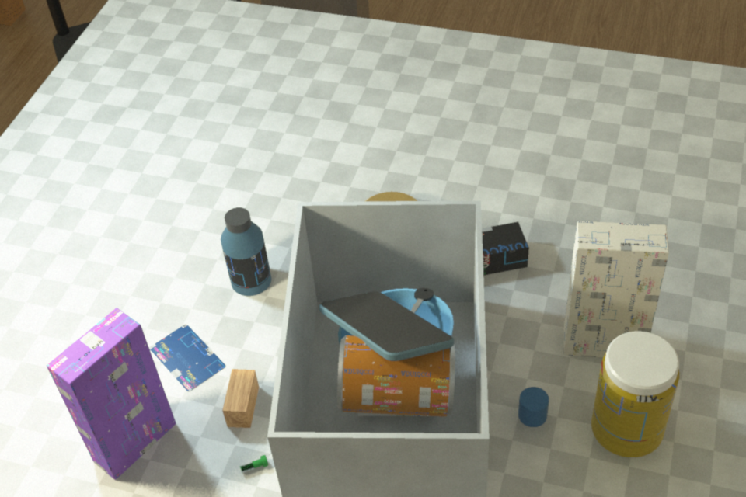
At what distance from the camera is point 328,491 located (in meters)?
1.017

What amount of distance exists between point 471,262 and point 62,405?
1.623 ft

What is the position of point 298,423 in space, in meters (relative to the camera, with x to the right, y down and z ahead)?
(-0.079, 0.185, 1.101)

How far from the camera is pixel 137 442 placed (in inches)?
44.09

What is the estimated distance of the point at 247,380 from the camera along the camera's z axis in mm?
1160

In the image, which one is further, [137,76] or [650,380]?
[137,76]

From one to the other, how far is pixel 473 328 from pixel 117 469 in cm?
43.1

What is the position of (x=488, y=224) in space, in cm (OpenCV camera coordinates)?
(14.8, -3.1, 134.3)

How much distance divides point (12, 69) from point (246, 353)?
7.078 feet

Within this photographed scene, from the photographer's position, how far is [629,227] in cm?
107.7

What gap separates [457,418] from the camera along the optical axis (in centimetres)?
114.5

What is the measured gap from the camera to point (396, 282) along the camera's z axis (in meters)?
1.233

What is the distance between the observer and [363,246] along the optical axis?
118.9cm

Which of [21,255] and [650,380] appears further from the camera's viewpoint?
[21,255]

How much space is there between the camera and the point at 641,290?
109.9cm

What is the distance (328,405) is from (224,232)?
0.791 ft

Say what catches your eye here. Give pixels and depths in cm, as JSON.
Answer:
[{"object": "card", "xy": [187, 357], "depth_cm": 122.5}, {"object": "key", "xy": [422, 297], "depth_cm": 112.3}]

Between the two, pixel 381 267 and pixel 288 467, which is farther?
pixel 381 267
